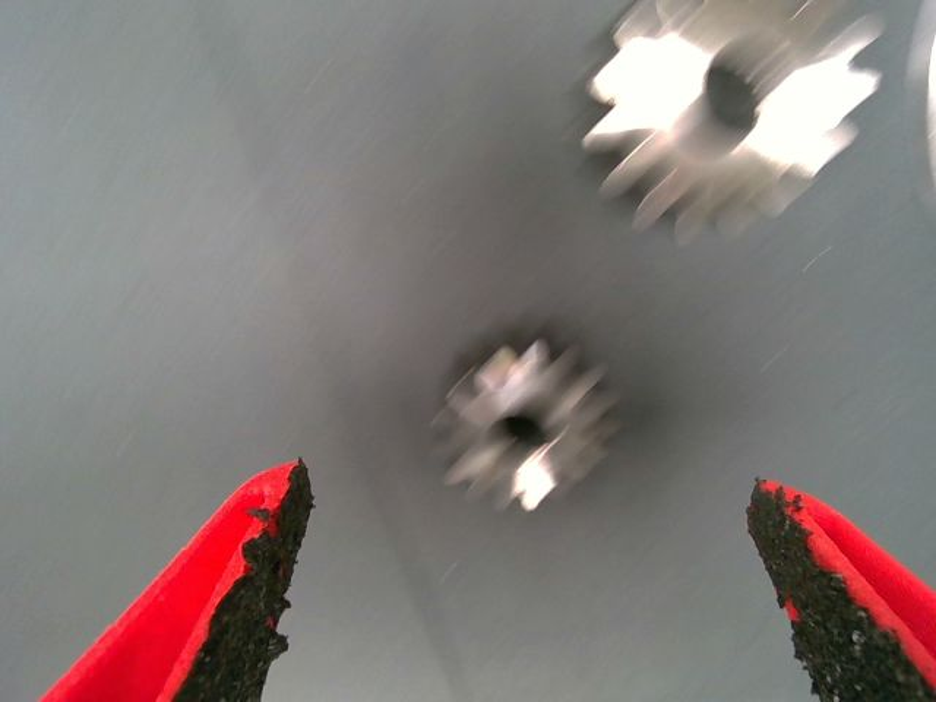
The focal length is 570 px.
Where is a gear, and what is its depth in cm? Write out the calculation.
Position in the image: (729, 94)
Endpoints: (603, 119), (844, 119)
Apparent size = 844 - 603 = 241 px
Physical size ≈ 4.7 cm
Depth = focal length × physical size / apparent size = 570 × 4.7 / 241 = 11.1 cm
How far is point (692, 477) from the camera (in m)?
0.180
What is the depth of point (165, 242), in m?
0.147
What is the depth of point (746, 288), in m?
0.156
